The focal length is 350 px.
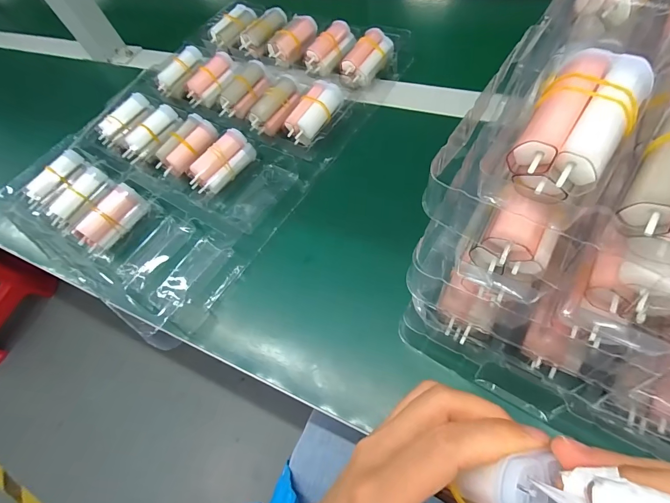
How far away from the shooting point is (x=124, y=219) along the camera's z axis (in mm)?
324

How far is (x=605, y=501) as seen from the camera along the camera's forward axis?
0.361 ft

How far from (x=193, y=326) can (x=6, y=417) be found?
3.423ft

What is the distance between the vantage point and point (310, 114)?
340mm

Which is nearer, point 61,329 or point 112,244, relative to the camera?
point 112,244

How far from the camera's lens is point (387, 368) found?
25.5cm

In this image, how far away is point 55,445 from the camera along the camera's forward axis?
1027 millimetres

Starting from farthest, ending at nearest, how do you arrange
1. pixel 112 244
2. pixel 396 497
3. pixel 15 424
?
pixel 15 424
pixel 112 244
pixel 396 497

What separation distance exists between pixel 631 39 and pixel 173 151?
1.223 ft

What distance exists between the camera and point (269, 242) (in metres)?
0.31

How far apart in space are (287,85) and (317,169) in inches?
4.00

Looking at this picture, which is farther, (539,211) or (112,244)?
(112,244)

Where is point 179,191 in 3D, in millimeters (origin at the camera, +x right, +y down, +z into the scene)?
(-152, -58, 341)

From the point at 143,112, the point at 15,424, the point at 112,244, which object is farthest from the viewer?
the point at 15,424

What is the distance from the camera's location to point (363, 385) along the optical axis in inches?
9.79

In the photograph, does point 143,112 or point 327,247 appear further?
point 143,112

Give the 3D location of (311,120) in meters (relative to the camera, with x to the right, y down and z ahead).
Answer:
(-0.023, -0.128, 0.341)

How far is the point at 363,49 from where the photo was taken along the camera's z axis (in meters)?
0.37

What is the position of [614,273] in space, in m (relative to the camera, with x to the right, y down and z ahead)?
(0.125, 0.010, 0.159)

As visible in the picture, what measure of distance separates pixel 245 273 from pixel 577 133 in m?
0.24

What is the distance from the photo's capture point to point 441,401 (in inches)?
6.63

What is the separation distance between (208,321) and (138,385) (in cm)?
118.3

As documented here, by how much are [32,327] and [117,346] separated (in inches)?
11.74
